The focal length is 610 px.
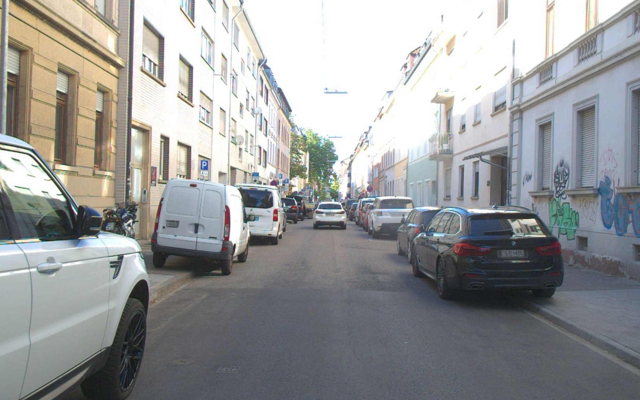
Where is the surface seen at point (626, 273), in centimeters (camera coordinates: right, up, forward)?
(616, -142, 1226)

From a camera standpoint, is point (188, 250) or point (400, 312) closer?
point (400, 312)

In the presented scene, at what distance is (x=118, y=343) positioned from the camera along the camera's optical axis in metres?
4.36

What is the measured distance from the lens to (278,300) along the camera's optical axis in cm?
955

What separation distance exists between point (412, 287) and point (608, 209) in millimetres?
5186

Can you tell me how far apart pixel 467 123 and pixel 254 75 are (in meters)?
24.7

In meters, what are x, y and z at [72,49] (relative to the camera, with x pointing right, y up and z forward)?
(-5.59, 3.25, 13.99)

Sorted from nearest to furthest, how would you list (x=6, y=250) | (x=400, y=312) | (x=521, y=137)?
1. (x=6, y=250)
2. (x=400, y=312)
3. (x=521, y=137)

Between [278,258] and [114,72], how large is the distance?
6.54m

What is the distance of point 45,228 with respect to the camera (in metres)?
3.52

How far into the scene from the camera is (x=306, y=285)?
11.0m

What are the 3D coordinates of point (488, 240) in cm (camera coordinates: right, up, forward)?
(253, -58, 916)

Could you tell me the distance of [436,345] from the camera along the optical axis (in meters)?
6.67

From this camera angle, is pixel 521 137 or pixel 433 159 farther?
pixel 433 159

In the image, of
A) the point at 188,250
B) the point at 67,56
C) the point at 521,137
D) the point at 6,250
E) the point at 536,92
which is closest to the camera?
the point at 6,250

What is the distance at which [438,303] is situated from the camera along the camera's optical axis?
953 centimetres

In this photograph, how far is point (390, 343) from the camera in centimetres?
670

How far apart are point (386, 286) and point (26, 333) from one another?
28.6 feet

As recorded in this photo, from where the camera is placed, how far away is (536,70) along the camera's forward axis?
17.8m

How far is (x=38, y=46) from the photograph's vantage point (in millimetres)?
12370

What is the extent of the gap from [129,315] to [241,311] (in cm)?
396

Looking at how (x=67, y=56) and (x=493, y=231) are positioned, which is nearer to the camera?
(x=493, y=231)

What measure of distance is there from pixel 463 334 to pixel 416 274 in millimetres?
5947
